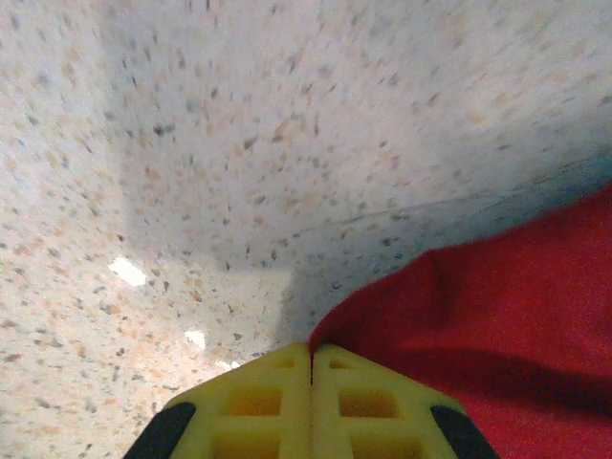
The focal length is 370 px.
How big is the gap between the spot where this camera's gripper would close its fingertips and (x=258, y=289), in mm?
35

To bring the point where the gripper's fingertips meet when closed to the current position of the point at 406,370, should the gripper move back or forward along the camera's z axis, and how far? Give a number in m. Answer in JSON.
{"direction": "forward", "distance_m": 0.023}

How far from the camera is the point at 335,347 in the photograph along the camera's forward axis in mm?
86

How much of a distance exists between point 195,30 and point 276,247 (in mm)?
69

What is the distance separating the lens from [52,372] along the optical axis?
12.0 cm

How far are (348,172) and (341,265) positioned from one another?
1.16 inches

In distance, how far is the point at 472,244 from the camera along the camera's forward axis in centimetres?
11.6

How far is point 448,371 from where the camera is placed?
0.119 metres

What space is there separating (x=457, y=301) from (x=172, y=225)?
9.2 centimetres

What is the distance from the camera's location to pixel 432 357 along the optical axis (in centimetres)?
11.7

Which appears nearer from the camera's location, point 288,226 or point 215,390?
point 215,390

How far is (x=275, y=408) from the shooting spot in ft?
0.236

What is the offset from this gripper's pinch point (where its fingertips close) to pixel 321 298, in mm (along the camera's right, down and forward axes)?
(4, -12, 28)

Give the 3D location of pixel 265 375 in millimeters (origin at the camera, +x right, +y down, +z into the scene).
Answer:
(-8, 29, 74)

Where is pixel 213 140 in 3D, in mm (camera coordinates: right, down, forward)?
(-28, -27, 113)

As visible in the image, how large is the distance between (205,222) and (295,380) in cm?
6.2

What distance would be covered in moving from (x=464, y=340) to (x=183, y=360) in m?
0.091

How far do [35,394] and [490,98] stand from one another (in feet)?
0.571

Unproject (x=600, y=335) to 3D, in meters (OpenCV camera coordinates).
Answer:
(0.095, 0.034, 0.119)

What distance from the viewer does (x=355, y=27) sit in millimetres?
110

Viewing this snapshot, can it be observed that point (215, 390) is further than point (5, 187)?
No

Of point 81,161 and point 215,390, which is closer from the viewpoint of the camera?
point 215,390

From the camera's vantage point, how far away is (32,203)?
11.3cm

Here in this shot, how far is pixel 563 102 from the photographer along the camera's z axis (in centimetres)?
11.6

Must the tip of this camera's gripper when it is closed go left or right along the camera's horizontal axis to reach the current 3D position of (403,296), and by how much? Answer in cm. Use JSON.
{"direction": "right", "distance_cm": 2.8}
